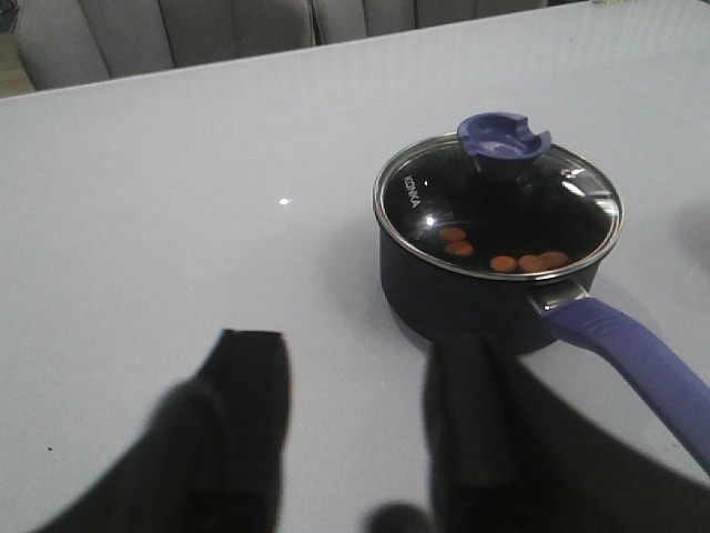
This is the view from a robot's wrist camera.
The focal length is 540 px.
The camera is separated from the spot at (286, 187) by 57.1 cm.
The z-distance from the camera to the spot at (28, 205) is 56.0 cm.
The spot at (647, 191) has a depth from the camera of 54.2 cm.
Measured in 3D, the distance from the spot at (286, 187) to the spot at (355, 136) is 12.5 cm.
